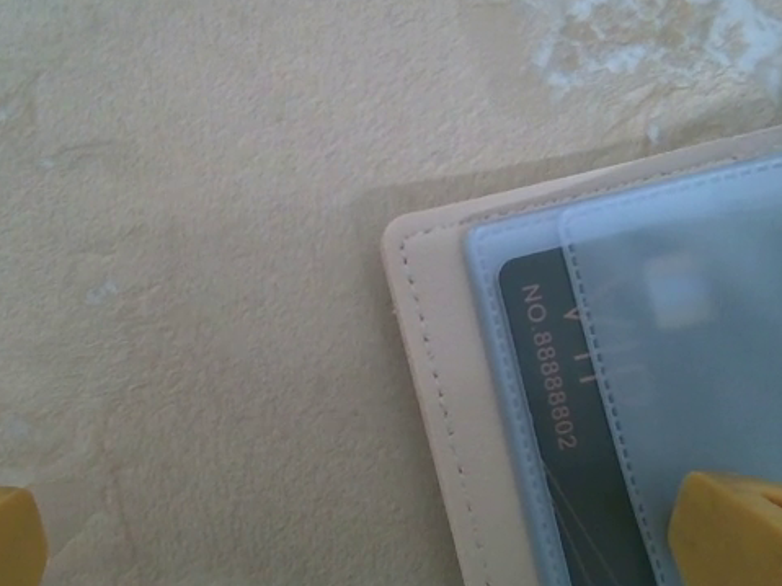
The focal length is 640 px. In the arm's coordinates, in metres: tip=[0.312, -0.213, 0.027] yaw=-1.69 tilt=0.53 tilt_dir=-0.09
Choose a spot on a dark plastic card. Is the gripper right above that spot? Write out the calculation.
Dark plastic card: at (596, 500)
Going straight down, the gripper lands at: (350, 487)
Offset right in the image ≈ 0.039 m
Offset up in the image ≈ -0.001 m
Image right, in the arm's axes = (cos(yaw), sin(yaw)) = (cos(-1.69), sin(-1.69)) = (-0.119, -0.993)
Image up, in the arm's axes = (-sin(yaw), cos(yaw)) = (0.993, -0.119)
Move = offset right × image right + offset up × image up = 0.039 × (-0.119, -0.993) + (-0.001) × (0.993, -0.119) = (-0.006, -0.039) m
New position = tip + move = (0.312, -0.213) + (-0.006, -0.039) = (0.306, -0.252) m
Distance to move = √((-0.006)² + (-0.039)²) = 0.039 m
Lined up (within 0.02 m)? 0.039 ≥ 0.02, so no
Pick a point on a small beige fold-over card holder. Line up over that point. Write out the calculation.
Small beige fold-over card holder: at (436, 426)
Going straight down, the gripper lands at: (350, 487)
Offset right in the image ≈ 0.014 m
Offset up in the image ≈ 0.011 m
Image right, in the arm's axes = (cos(yaw), sin(yaw)) = (cos(-1.69), sin(-1.69)) = (-0.119, -0.993)
Image up, in the arm's axes = (-sin(yaw), cos(yaw)) = (0.993, -0.119)
Move = offset right × image right + offset up × image up = 0.014 × (-0.119, -0.993) + 0.011 × (0.993, -0.119) = (0.009, -0.015) m
New position = tip + move = (0.312, -0.213) + (0.009, -0.015) = (0.321, -0.228) m
Distance to move = √(0.009² + (-0.015)²) = 0.017 m
Lined up already (within 0.02 m)? 0.017 < 0.02, so yes
